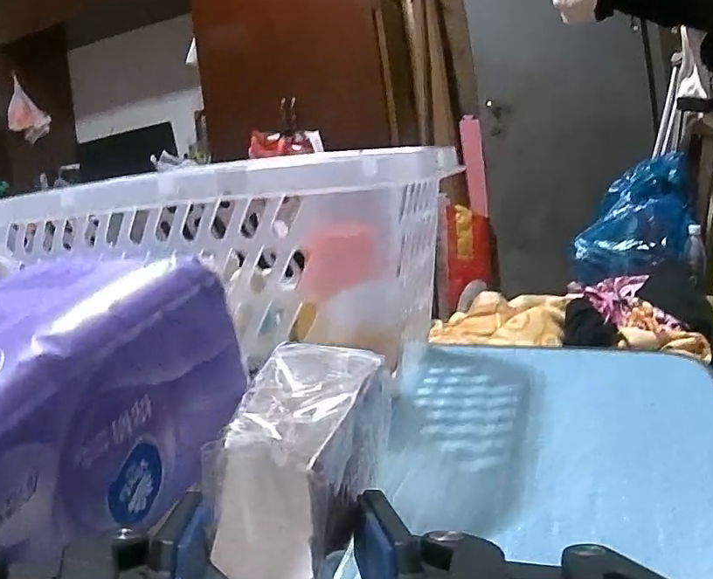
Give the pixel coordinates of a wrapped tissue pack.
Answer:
(291,468)

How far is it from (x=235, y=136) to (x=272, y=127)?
0.167 metres

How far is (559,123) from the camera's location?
8.312 ft

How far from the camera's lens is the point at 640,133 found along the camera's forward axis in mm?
2470

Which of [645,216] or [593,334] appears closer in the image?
[593,334]

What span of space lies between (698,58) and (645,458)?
121.5cm

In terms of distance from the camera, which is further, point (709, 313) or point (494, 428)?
point (709, 313)

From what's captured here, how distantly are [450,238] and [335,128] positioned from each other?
62.9 cm

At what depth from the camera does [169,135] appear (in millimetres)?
2937

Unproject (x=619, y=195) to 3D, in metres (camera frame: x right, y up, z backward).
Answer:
(0.703, 0.262, -1.643)

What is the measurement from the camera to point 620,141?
2.498m

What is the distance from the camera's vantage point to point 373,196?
277 mm

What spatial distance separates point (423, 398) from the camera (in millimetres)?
349

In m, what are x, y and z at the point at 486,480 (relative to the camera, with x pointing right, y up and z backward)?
(0.055, -0.078, -0.261)

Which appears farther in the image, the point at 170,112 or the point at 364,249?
the point at 170,112

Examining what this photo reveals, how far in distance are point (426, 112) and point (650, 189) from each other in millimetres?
1292

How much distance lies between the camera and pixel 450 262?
2630mm

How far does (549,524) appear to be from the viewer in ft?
0.739
